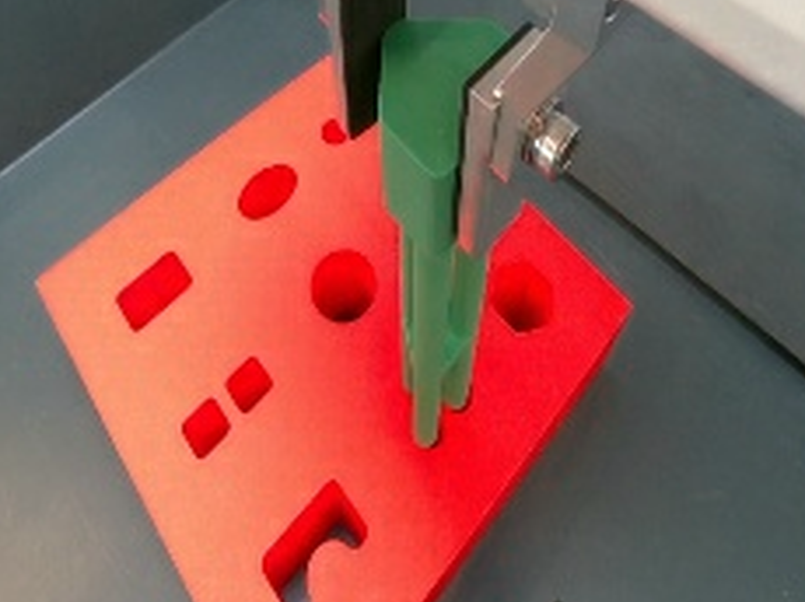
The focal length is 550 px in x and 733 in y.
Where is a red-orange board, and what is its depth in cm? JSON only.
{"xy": [232, 334], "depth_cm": 27.8}
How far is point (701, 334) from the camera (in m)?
0.341
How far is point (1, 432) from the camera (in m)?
0.305
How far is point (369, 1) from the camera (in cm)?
14.0
